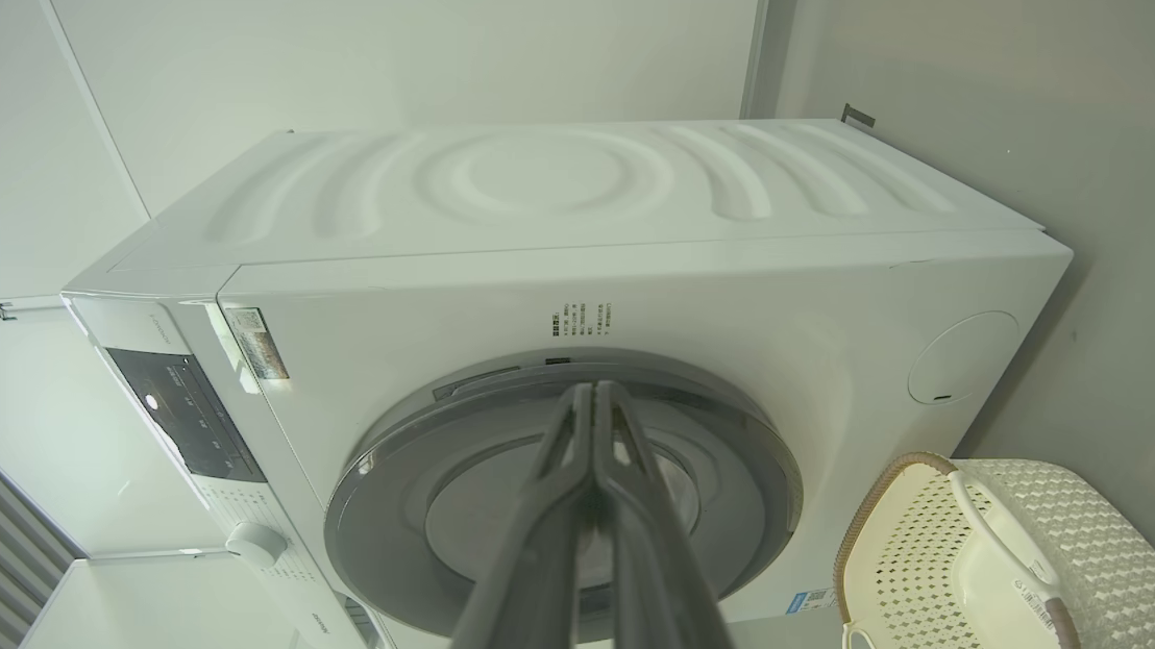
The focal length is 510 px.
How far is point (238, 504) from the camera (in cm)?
46.6
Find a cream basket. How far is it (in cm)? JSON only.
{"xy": [1015, 603], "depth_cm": 49.4}
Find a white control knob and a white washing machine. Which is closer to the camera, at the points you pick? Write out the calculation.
White control knob: at (255, 544), depth ≈ 48.6 cm
White washing machine: at (344, 317), depth ≈ 35.7 cm
Depths: 35.7 < 48.6
Closer: white washing machine
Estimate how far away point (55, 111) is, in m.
0.751
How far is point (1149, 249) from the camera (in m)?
0.374
